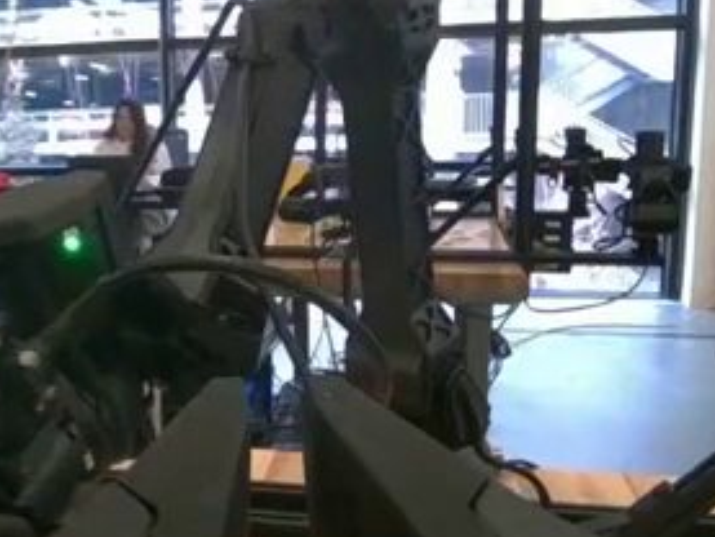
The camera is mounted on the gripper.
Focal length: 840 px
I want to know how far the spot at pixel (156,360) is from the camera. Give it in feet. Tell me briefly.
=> 1.3 ft or so.
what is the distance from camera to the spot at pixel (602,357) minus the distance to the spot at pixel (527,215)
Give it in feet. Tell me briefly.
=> By about 6.0 ft.
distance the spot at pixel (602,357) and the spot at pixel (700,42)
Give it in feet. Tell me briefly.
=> ~5.3 ft
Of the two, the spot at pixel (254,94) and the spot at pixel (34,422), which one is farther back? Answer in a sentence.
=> My answer is the spot at pixel (254,94).
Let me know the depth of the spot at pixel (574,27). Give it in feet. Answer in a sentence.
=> The depth is 15.1 ft.
